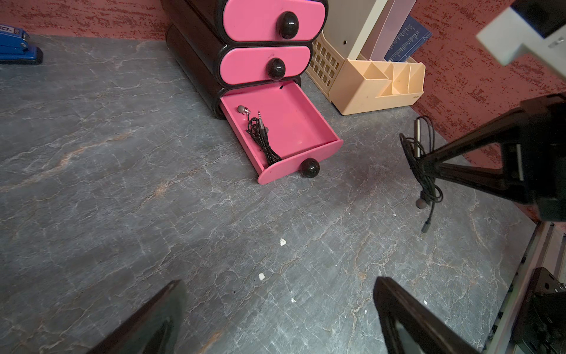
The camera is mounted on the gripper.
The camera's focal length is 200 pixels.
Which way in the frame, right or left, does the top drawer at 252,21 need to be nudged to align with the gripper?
Right
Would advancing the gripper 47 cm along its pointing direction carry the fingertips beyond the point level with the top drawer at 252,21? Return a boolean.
True
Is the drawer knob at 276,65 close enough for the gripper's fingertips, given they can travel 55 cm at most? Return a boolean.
True
